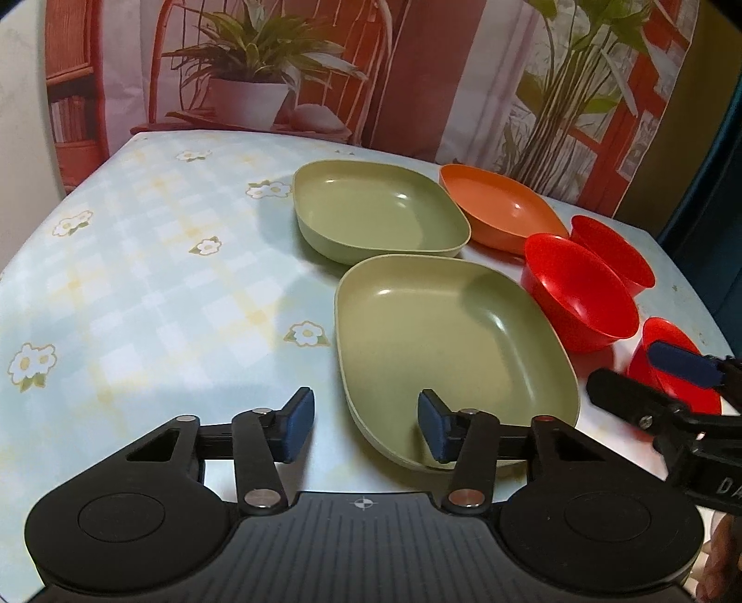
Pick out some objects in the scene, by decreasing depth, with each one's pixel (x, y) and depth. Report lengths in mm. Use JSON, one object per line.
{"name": "orange plastic bowl", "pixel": [502, 212], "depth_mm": 380}
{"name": "green plastic bowl", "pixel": [351, 213], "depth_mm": 311}
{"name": "red plastic bowl", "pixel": [635, 272], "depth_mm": 300}
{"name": "red plastic bowl", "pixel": [589, 307], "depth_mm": 268}
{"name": "green plastic bowl", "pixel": [465, 332], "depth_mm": 228}

